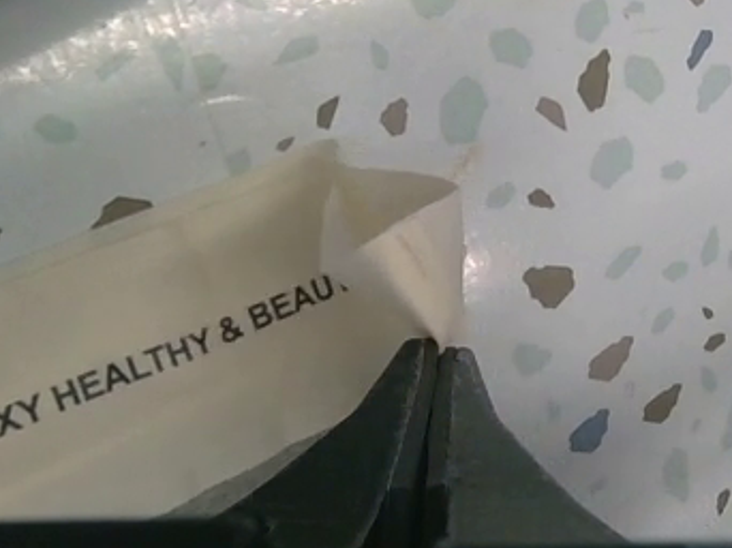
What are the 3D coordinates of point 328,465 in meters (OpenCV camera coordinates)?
(-0.004, 0.020, 0.092)

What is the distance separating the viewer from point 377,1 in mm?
238

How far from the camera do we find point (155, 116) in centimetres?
22.4

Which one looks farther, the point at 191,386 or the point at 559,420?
the point at 559,420

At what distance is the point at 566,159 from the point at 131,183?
0.437ft

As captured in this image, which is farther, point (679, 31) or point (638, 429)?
point (638, 429)

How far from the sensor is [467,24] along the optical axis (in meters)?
0.25

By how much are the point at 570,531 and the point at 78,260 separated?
0.580 ft

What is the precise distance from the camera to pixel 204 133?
0.23 meters

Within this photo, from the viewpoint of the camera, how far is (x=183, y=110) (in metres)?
0.23

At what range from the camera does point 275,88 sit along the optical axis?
0.23 meters

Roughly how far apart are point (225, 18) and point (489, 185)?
0.09 m

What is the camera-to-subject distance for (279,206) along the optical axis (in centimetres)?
23.7

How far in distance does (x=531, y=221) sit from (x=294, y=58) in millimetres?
91

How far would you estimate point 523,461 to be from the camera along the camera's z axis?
9.1cm

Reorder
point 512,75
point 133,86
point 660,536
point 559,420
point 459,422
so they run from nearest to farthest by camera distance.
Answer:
1. point 459,422
2. point 133,86
3. point 512,75
4. point 559,420
5. point 660,536

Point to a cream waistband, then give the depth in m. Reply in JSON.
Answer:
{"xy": [110, 347], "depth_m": 0.227}

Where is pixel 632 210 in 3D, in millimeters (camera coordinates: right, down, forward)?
(92, -22, 279)
